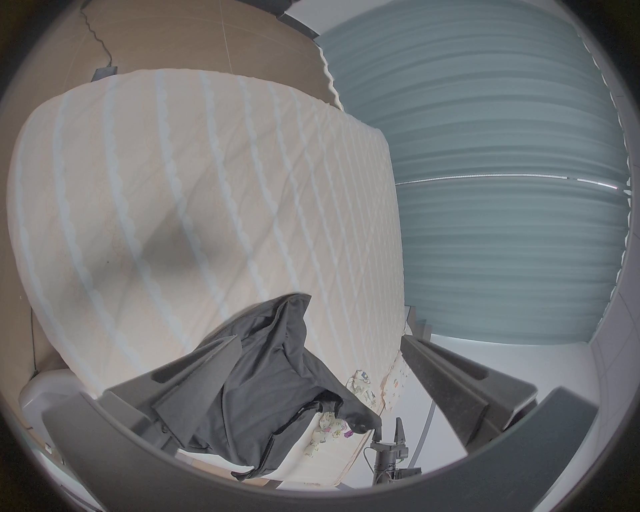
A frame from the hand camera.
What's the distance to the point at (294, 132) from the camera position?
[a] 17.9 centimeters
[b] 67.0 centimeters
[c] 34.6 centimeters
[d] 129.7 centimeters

[c] 34.6 centimeters

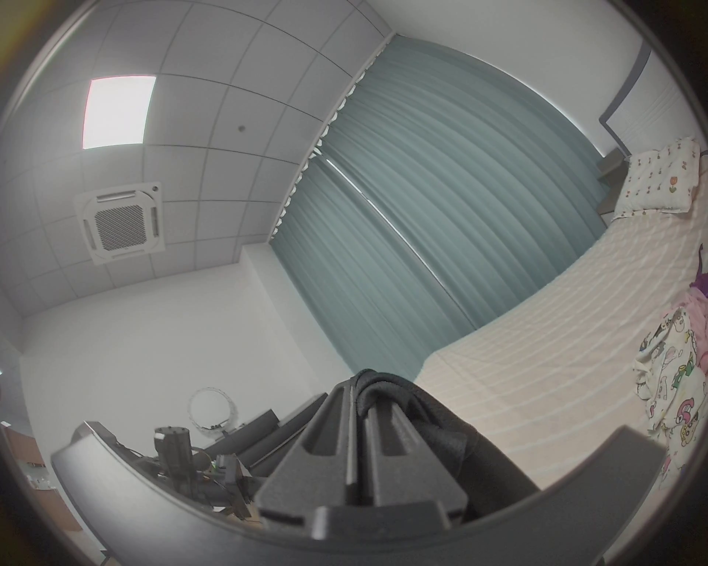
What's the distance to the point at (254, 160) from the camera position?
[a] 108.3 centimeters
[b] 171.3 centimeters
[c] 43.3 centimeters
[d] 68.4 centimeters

[b] 171.3 centimeters

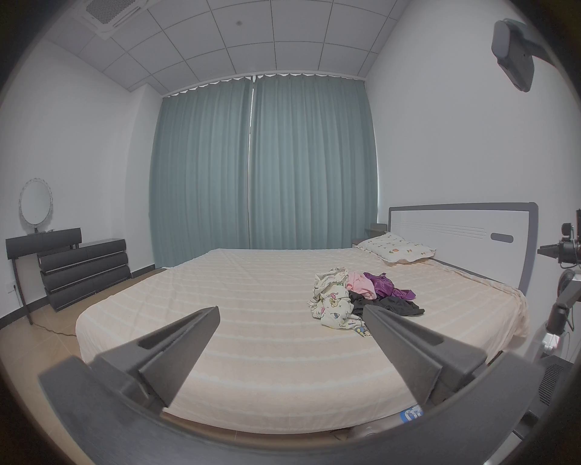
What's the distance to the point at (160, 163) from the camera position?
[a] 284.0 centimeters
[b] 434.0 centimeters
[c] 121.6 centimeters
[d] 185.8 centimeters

[d] 185.8 centimeters

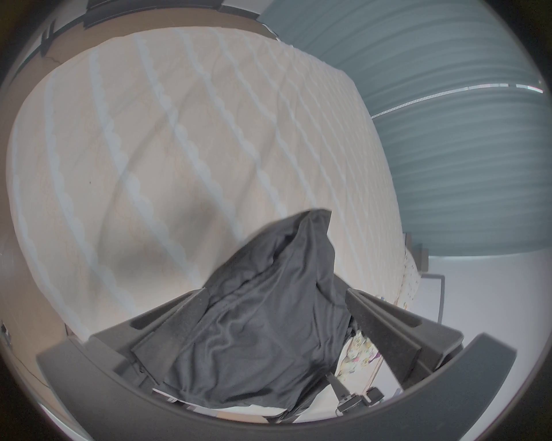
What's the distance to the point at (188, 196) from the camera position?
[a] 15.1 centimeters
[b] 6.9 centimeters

[a] 15.1 centimeters

